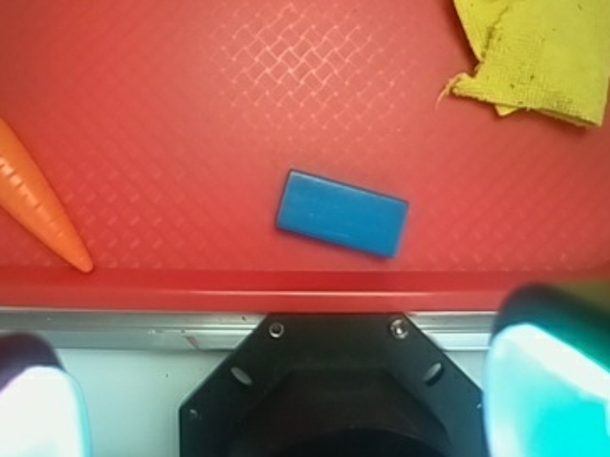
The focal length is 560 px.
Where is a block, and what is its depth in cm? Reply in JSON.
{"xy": [339, 214], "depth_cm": 27.0}
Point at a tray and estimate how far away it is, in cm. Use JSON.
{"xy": [287, 280], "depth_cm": 27.5}
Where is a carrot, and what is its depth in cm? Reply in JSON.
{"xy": [14, 181], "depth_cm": 26.0}
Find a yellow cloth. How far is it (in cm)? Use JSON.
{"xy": [541, 2], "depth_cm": 26.8}
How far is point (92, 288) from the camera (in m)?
0.266
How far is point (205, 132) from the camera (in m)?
0.283
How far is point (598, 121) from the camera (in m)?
0.272
